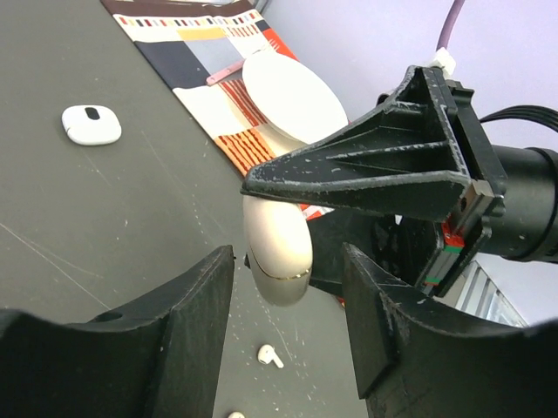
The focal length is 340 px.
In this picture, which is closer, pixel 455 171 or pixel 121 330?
pixel 121 330

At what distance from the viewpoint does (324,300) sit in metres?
0.436

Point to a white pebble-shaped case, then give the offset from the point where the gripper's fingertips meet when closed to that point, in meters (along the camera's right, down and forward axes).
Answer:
(91, 124), offset (-0.200, -0.107, 0.202)

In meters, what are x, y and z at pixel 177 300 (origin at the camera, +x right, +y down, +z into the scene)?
(-0.027, 0.023, 0.087)

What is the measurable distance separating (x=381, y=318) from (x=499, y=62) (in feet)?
2.062

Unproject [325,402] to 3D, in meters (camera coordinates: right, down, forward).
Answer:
(0.046, 0.209, 0.366)

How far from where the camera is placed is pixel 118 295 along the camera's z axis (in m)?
0.307

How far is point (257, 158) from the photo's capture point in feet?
1.621

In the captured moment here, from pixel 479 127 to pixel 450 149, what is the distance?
0.044 m

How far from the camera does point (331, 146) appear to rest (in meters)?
0.151

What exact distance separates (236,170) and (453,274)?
35.6 centimetres

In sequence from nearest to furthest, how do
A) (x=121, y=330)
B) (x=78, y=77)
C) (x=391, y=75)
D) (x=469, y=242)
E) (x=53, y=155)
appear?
(x=121, y=330)
(x=469, y=242)
(x=53, y=155)
(x=78, y=77)
(x=391, y=75)

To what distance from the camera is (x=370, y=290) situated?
9.3 cm

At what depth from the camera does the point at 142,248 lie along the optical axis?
0.341 meters

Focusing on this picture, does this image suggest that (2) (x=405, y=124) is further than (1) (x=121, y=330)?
Yes

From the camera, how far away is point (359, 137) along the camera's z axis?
0.513 feet

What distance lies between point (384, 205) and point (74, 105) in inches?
15.29

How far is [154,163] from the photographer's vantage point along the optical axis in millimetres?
399
